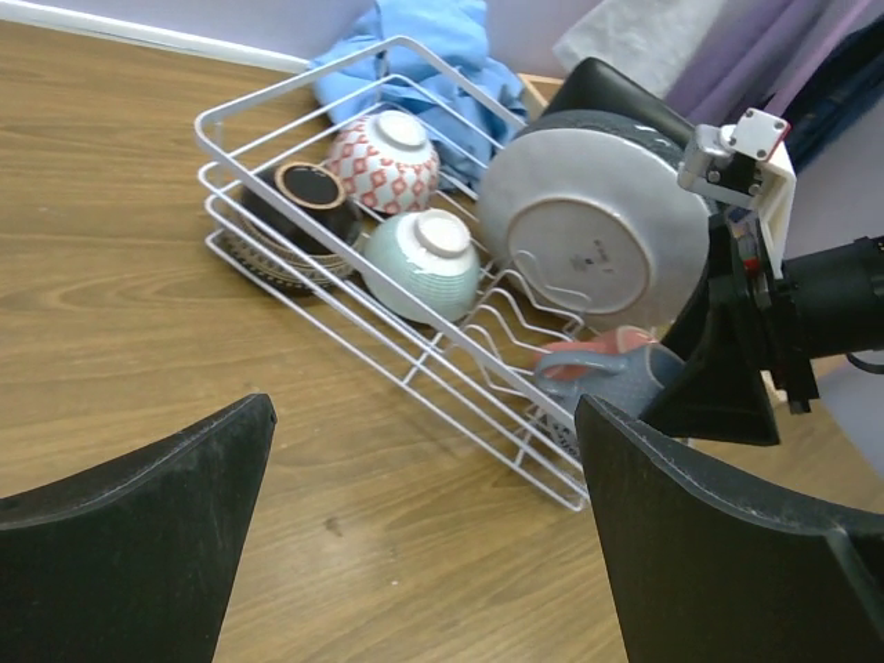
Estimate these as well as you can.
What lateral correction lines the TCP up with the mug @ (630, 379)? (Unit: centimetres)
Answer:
12.6 centimetres right
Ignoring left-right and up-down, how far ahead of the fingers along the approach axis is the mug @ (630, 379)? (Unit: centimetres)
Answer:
approximately 12.2 centimetres
